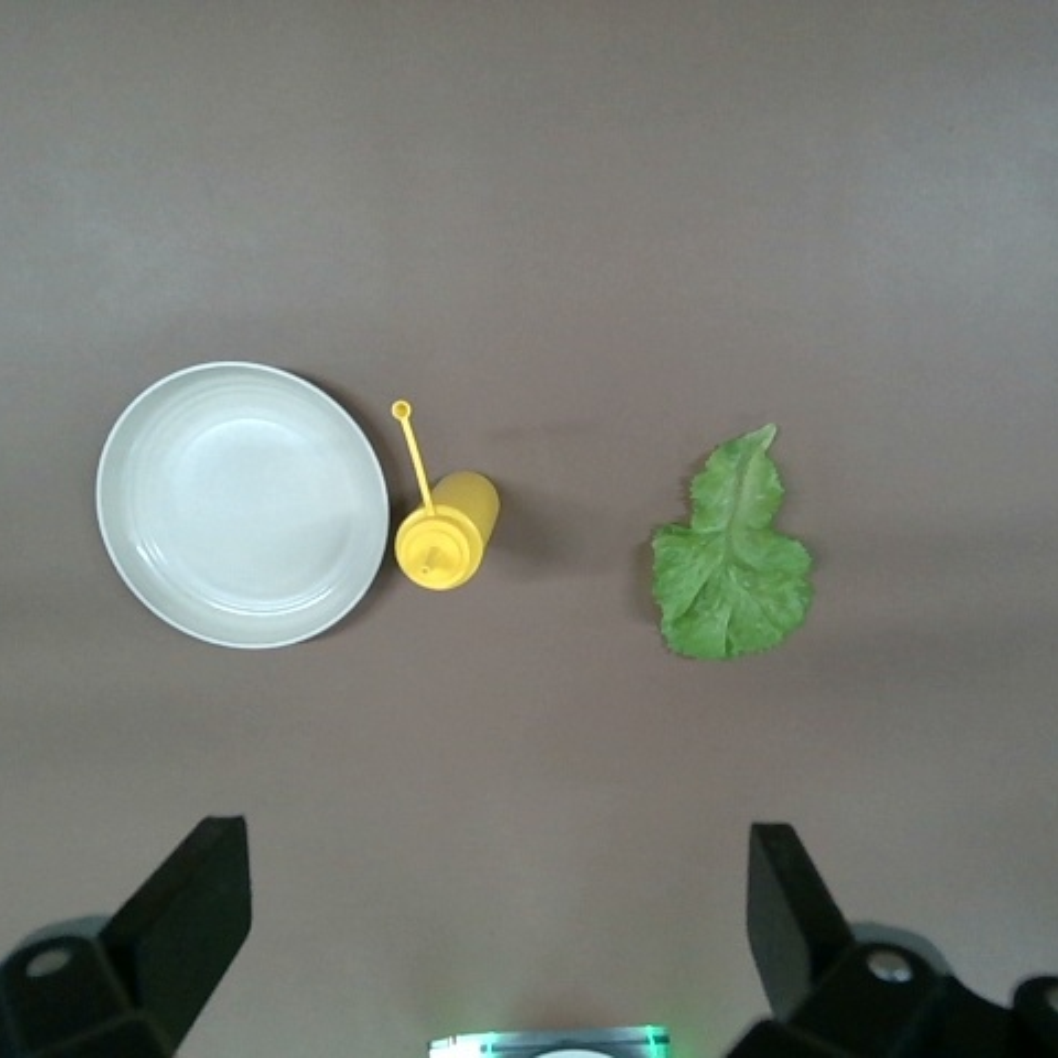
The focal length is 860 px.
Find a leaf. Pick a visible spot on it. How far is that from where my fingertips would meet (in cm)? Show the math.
Where the fingertips would meet: pixel (506, 843), depth ≈ 16.4 cm
Leaf: pixel (730, 578), depth ≈ 59.9 cm
Forward = object depth − fingertip depth = 59.9 − 16.4 = 43.5 cm
Right of the fingertips ≈ 12.8 cm
Down from the fingertips ≈ -2.7 cm
Distance = √(forward² + right² + down²) = √(43.5² + 12.8² + (-2.7)²) = 45.4 cm
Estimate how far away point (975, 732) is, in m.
0.642
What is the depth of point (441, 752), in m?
0.644
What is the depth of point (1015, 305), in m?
0.575
